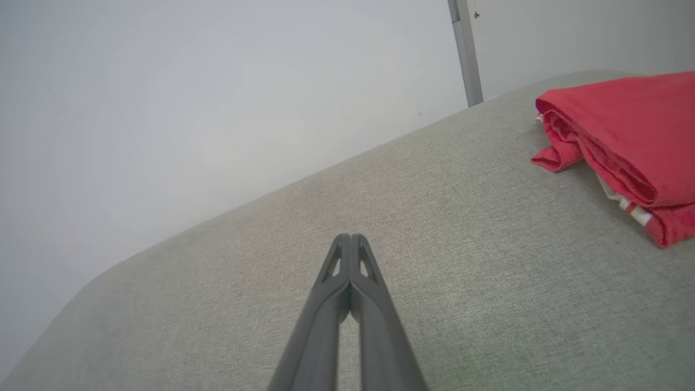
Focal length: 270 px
distance from the spot at (205, 171) to the spot at (134, 218), in cm? -> 21.3
Find the distance between the spot at (205, 171) and the camera. (in cm) -> 58.1
How far does the camera sit from the spot at (466, 238), in cm? -> 20.7
